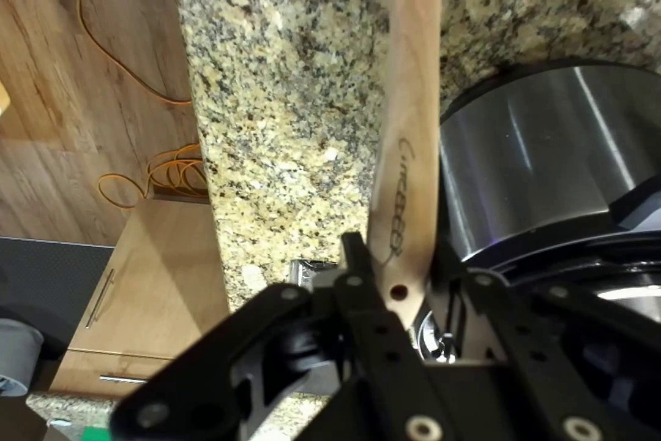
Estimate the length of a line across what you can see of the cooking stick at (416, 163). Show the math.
Physical span ≈ 2.0 cm
Endpoints: (378, 162), (438, 165)
Apparent span = √((438 - 378)² + (165 - 162)²) = 60 px
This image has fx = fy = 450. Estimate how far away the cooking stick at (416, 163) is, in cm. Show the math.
Depth = focal length · physical span / apparent span = 450 · 2.0 / 60 = 15.0 cm
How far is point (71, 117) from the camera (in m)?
1.559
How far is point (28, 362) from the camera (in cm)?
278.9
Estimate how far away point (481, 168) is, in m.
0.303
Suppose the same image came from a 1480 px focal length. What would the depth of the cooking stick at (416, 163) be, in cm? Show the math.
Depth = focal length · physical span / apparent span = 1480 · 2.0 / 60 = 49.3 cm
